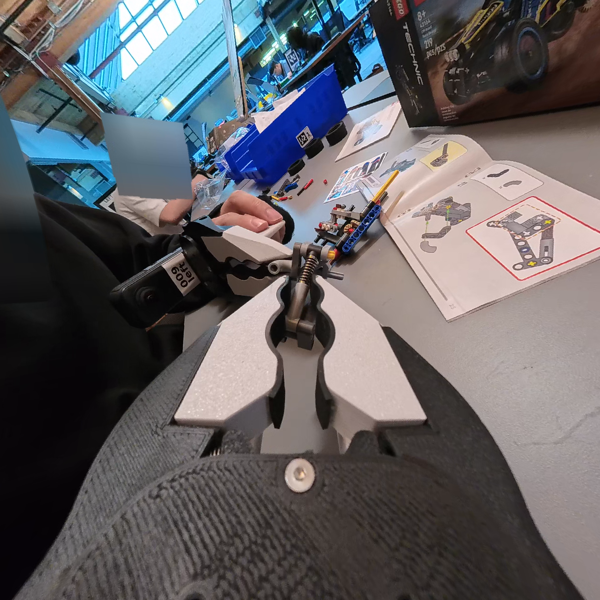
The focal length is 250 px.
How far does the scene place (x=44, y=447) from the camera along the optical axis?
21.8 centimetres

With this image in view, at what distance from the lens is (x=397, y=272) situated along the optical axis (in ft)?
0.683

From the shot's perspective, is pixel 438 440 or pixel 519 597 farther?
pixel 438 440

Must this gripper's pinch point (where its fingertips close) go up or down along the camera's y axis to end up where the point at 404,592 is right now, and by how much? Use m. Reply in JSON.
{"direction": "down", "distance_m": 0.058}

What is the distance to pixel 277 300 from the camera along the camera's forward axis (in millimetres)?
109

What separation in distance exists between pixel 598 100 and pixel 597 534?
279 mm

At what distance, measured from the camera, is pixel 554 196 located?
16.4 centimetres

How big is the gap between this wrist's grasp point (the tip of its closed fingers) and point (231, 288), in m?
0.124

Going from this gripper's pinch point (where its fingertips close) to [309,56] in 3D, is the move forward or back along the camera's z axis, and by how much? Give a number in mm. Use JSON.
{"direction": "forward", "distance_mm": 3104}

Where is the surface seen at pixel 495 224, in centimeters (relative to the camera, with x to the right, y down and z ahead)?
(13.8, -5.4, 17.8)

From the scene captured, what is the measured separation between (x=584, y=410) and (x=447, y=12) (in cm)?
32.4

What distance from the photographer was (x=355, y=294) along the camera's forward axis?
8.70 inches

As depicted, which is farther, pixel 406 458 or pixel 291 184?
pixel 291 184

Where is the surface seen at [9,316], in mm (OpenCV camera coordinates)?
(-275, 16, 238)

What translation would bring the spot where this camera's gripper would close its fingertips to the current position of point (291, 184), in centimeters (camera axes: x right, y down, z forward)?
(-1.7, -22.2, 36.4)

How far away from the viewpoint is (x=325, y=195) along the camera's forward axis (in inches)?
15.76

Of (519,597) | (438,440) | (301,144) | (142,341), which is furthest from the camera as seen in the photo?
(301,144)

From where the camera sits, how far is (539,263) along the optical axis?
14.6 cm

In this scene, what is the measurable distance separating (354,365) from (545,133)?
27.4 cm

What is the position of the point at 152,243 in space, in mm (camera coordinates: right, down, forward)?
(-239, -91, 408)

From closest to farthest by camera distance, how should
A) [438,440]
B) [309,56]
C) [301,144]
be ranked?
[438,440]
[301,144]
[309,56]

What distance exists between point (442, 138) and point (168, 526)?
14.45 inches

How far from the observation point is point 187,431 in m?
0.061

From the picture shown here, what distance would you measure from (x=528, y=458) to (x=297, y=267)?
13.4 cm

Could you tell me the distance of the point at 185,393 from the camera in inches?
2.73

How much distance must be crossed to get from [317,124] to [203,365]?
2.342ft
